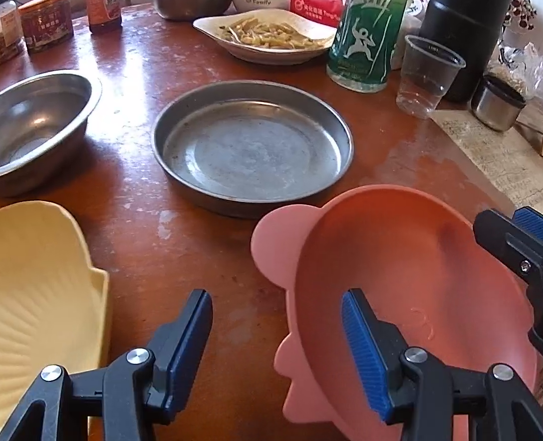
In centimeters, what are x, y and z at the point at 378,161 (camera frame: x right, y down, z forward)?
(8.4, -4.6, 23.0)

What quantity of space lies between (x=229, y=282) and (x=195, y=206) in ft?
0.181

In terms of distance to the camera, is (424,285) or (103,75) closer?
(424,285)

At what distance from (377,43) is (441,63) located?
6.6 cm

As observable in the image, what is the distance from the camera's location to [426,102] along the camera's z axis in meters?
0.271

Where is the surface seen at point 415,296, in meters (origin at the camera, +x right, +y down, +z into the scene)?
(0.080, 0.043, 0.154)

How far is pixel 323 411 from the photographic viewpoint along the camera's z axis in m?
0.093

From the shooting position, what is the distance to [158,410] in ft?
0.205

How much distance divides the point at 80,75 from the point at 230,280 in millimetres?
216

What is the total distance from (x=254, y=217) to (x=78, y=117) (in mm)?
136

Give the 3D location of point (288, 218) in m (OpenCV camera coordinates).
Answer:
(0.008, -0.001, 0.150)

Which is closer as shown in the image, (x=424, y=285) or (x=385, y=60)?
(x=424, y=285)

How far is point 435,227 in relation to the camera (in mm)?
166

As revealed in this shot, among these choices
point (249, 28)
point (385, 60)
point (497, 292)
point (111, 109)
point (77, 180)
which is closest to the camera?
point (497, 292)

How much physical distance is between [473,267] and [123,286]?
197mm

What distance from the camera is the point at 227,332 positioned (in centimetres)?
14.0

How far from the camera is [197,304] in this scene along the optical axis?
0.105 m

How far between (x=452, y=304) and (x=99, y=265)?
0.659ft

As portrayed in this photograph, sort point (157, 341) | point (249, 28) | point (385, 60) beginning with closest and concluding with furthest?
point (157, 341), point (385, 60), point (249, 28)

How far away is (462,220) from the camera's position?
0.160m

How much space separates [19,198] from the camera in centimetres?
17.2

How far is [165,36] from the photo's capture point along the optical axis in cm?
37.2

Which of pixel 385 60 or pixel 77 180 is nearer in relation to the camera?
pixel 77 180
